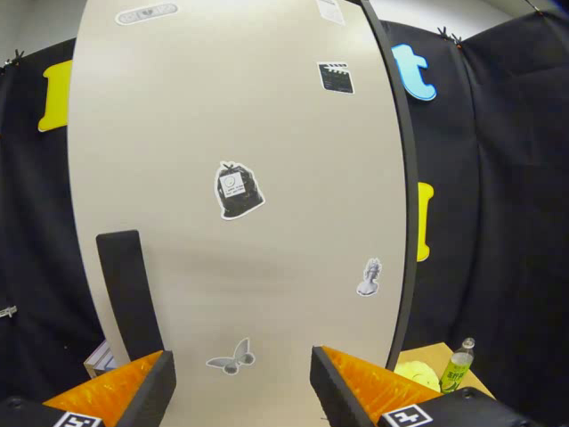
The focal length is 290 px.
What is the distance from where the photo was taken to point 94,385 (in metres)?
0.080

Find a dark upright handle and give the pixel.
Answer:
(129,295)

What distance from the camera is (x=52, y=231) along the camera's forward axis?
0.685m

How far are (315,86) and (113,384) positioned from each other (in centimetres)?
32.3

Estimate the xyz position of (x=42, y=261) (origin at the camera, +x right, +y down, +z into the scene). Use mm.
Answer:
(-757, 165, 676)

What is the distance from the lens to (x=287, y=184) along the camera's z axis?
0.279 metres

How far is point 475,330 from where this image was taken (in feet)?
2.990

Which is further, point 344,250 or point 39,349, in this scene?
point 39,349

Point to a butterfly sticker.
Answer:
(232, 363)

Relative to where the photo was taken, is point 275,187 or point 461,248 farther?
point 461,248

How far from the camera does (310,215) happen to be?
292 millimetres

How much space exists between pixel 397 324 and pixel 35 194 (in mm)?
1010

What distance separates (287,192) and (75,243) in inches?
30.33

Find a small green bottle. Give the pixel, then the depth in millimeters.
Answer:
(457,366), 500 millimeters

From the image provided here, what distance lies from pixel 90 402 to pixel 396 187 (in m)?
0.351

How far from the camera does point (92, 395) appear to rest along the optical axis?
73 millimetres

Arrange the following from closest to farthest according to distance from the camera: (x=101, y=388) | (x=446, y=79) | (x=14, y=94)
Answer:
(x=101, y=388), (x=14, y=94), (x=446, y=79)

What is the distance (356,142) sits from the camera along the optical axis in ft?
0.993

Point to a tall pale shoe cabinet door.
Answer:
(234, 209)

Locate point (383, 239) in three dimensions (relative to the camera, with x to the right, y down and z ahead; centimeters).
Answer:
(11.7, 3.3, 32.9)

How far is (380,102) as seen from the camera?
1.024 feet
